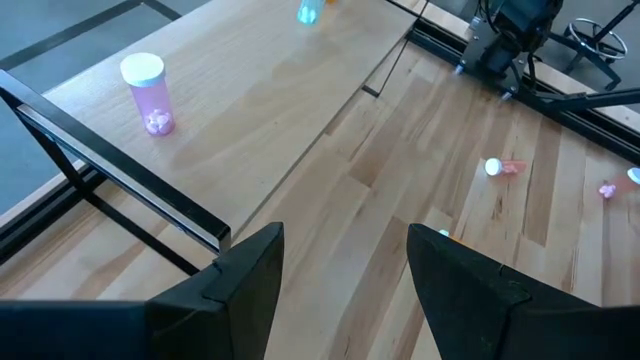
(1) Would you mind estimating how wide the pink bottle at [141, 65] is in cm?
Solution: approx. 2.2 cm
(2) What's the physical length of the pink bottle at [141, 65] in cm?
Solution: approx. 6.3 cm
(3) i need the depth for the pink bottle at [141, 65]
Measure in cm.
Solution: approx. 21.3 cm
